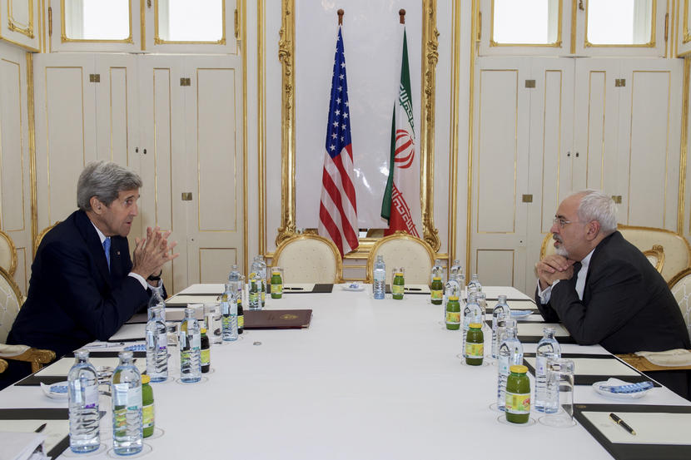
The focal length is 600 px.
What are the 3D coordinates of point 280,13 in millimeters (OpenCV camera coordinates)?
(-616, -2040, 5621)

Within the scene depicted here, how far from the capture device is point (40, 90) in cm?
568

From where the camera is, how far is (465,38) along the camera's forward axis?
5602 mm

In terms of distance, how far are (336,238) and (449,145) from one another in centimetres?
140

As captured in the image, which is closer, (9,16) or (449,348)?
(449,348)

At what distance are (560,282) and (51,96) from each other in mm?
5094

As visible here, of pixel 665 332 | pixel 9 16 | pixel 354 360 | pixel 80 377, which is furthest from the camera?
pixel 9 16

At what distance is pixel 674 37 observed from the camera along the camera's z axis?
5648 mm

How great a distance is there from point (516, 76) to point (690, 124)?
67.8 inches

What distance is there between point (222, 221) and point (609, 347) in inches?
160

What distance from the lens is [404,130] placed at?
5.62 m

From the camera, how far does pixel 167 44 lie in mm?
5742

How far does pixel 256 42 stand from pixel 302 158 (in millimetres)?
1173

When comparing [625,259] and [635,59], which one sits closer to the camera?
[625,259]

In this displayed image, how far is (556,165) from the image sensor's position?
5.70 metres

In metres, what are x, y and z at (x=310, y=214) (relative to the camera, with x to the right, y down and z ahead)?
(-0.34, -0.15, 5.80)

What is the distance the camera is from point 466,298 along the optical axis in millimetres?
3131

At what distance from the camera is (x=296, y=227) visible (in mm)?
5801

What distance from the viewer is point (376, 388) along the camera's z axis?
175 cm

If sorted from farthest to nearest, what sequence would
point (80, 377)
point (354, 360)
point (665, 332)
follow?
point (665, 332) → point (354, 360) → point (80, 377)

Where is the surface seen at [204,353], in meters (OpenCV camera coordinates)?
(-0.44, 0.39, 1.87)

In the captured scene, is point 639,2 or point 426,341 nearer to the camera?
point 426,341

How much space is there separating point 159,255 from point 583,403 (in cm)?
188
